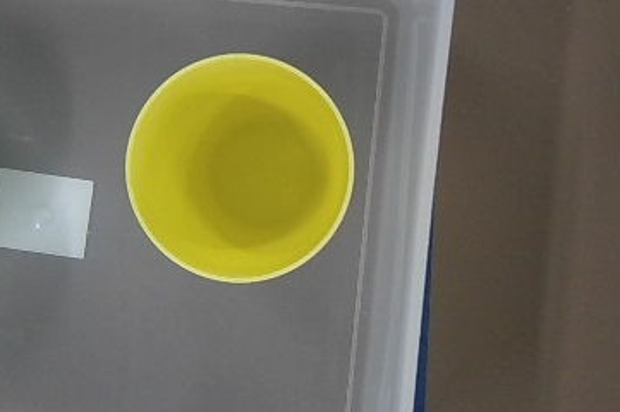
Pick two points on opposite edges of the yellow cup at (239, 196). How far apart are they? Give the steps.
Actual size ≈ 7.8 cm
Edges: (239, 54), (239, 282)
Apparent size = 282 - 54 = 228 px
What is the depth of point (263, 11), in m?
0.349
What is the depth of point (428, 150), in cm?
25.2
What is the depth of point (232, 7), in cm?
34.9
